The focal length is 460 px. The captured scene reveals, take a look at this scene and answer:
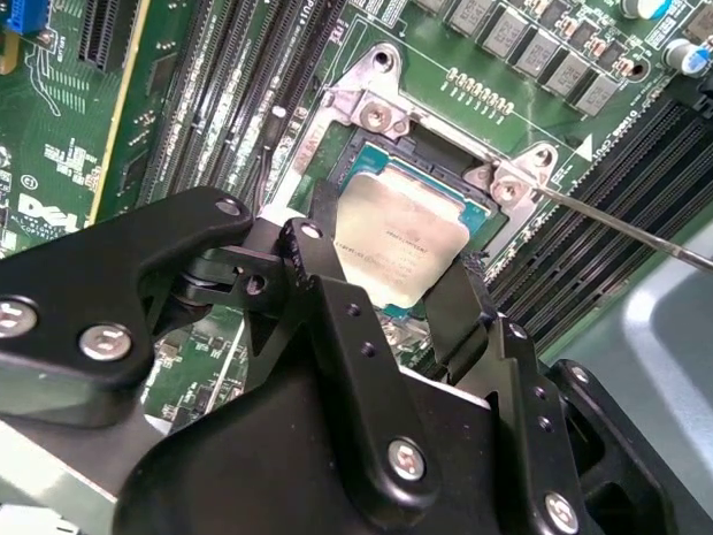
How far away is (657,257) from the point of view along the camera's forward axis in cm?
15.6

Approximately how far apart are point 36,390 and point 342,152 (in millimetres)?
102

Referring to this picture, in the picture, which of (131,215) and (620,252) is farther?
(620,252)

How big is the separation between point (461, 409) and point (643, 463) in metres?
0.040

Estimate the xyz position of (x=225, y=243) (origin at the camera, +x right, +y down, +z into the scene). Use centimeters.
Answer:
(-2.8, -0.5, 9.8)

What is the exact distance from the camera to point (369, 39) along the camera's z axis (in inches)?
4.71

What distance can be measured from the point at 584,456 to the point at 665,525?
21 millimetres

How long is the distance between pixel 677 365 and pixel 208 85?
166 mm

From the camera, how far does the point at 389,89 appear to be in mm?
125

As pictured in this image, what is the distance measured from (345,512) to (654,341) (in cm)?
14.0

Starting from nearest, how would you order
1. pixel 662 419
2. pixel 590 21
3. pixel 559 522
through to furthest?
pixel 559 522
pixel 590 21
pixel 662 419

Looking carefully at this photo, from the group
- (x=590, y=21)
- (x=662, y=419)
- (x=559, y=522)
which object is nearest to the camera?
(x=559, y=522)

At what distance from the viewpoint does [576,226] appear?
149 mm

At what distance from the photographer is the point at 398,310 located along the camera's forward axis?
6.45 inches

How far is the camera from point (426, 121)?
0.126m

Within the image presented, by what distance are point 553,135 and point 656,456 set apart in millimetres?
87

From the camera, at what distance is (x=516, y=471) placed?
0.239 ft

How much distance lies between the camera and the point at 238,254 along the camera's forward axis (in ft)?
0.324

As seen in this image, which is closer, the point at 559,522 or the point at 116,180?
the point at 559,522

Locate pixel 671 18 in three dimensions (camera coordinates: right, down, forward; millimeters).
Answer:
(81, -64, 114)

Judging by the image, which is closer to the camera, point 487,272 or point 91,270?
point 91,270

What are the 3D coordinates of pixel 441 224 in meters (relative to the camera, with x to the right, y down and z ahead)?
(0.026, -0.013, 0.141)

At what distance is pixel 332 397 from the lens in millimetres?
70
